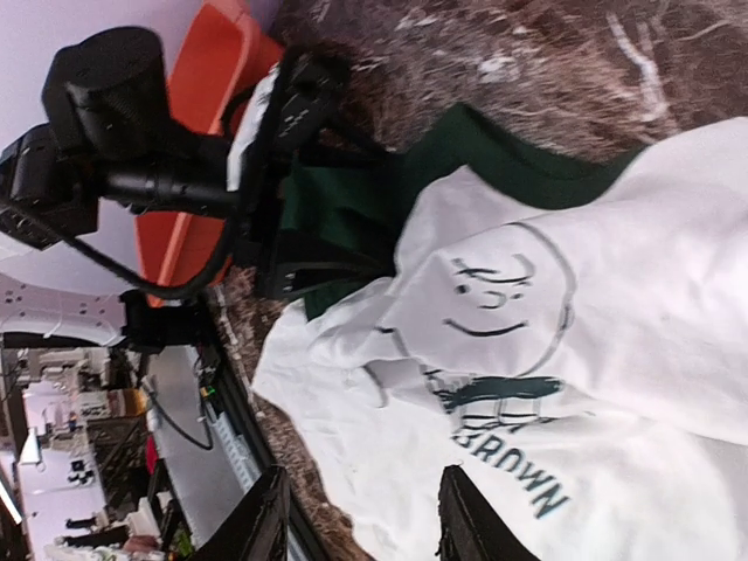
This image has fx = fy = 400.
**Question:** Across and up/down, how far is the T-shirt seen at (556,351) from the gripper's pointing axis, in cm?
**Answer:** You'd move 9.5cm right and 2.2cm down.

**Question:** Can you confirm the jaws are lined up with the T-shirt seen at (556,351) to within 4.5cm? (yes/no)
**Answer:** no

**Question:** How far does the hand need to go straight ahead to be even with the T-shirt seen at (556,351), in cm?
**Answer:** About 8.7cm along the axis.

